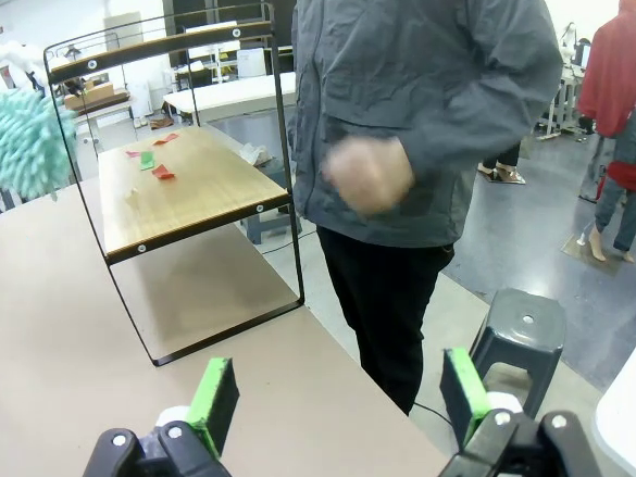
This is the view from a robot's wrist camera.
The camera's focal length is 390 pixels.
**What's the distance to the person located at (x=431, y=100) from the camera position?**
47 cm

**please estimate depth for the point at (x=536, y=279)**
176 cm

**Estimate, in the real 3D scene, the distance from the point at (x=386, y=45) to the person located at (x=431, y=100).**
9 cm

